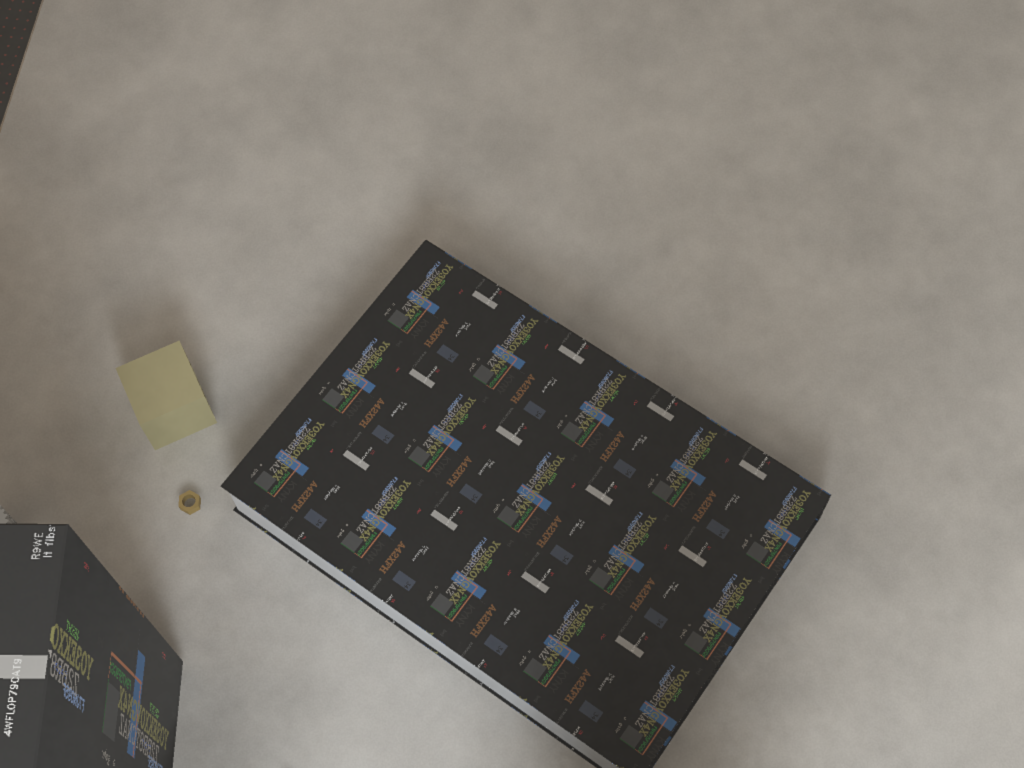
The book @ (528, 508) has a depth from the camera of twenty-nine inches.
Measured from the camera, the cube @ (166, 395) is thirty inches away.
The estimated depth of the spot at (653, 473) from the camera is twenty-nine inches.
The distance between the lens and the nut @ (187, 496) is thirty inches.
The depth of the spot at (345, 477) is twenty-nine inches.
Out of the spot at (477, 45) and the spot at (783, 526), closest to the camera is the spot at (783, 526).
